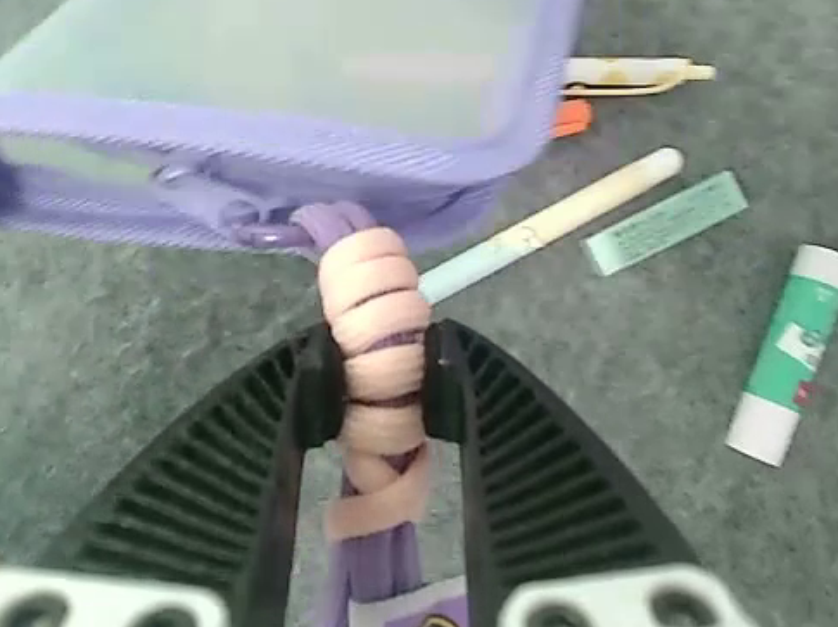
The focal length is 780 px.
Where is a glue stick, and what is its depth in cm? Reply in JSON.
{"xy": [788, 349], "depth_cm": 29.0}
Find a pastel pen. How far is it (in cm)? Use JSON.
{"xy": [564, 220], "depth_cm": 30.7}
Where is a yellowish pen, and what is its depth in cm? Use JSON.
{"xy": [633, 71], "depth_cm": 30.8}
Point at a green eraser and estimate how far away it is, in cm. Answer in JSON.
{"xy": [664, 223], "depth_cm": 30.6}
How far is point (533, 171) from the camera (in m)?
0.313
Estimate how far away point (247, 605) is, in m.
0.078
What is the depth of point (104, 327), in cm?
31.5
